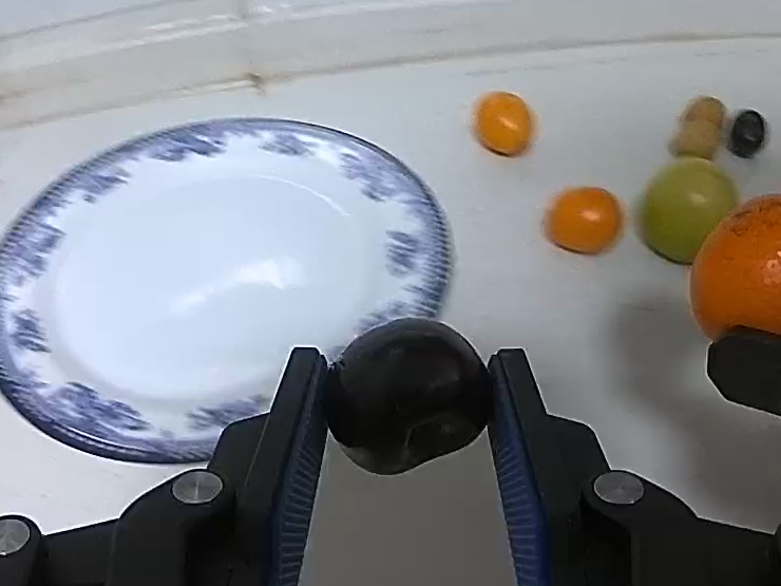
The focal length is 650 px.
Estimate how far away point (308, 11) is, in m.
0.42
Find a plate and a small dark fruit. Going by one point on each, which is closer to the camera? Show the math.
Plate: pixel (77, 267), depth: about 27.7 cm
Small dark fruit: pixel (410, 412), depth: about 10.7 cm
Comparison: 10.7 < 27.7
Closer: small dark fruit
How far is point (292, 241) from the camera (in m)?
0.29
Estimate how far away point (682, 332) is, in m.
0.26
